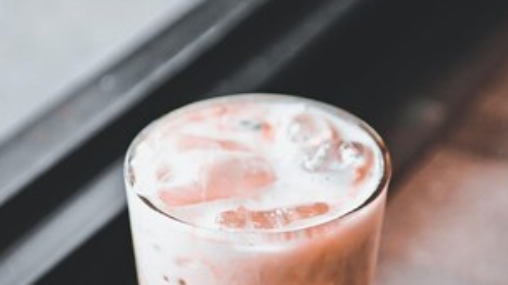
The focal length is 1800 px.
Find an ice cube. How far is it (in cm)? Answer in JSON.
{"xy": [219, 179], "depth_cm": 57.8}
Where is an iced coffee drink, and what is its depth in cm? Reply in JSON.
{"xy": [255, 282], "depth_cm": 56.1}
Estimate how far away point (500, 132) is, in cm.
83.1
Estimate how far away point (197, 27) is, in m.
0.800
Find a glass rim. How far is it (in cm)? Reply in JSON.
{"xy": [260, 232], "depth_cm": 55.6}
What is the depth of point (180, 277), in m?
0.572
